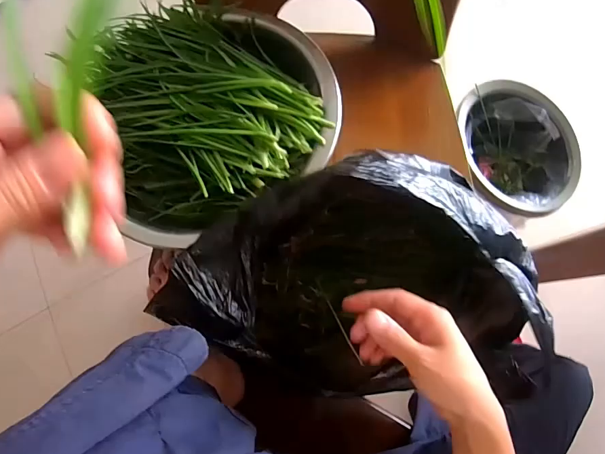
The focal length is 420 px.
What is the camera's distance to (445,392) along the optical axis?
0.269 m

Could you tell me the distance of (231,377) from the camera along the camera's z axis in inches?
18.20

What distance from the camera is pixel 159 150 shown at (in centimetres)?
46.4

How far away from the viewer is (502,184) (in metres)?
0.859

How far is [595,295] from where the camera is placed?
0.955 meters

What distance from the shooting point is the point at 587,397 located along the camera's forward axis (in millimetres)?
424

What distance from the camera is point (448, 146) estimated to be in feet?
1.781

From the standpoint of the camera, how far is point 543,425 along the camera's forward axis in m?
0.402
